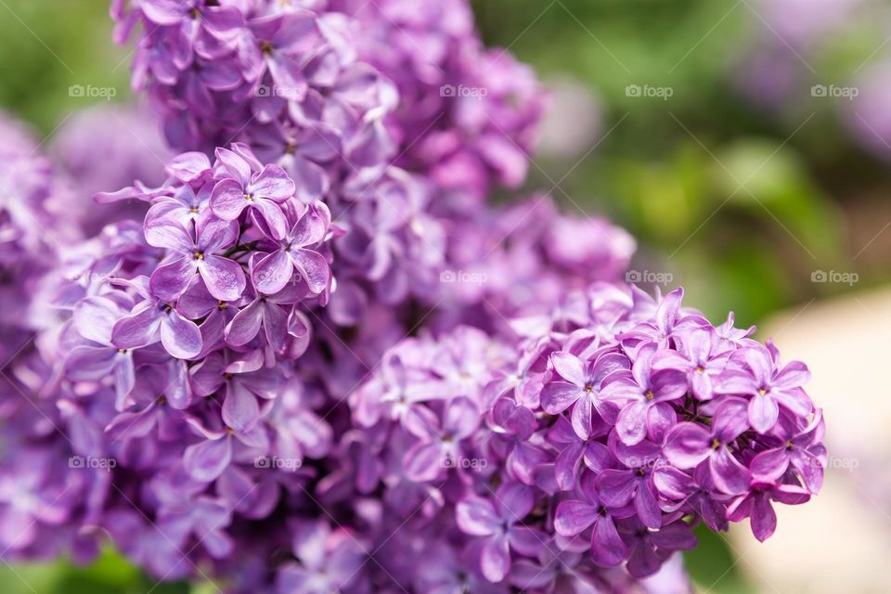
Estimate how far from the lens the dense flower bunch at <592, 433> is.
[A] 65.2 cm
[B] 99.8 cm
[C] 42.6 cm
[D] 27.8 cm
D
How wide is the dense flower bunch at <592, 433>, for grasping purposes?
[A] 12.2 cm
[B] 47.9 cm
[C] 6.1 cm
[D] 24.2 cm
C
What's the overall length of the lilac flower at <104, 349>? Report lengths in cm.
2.4 cm
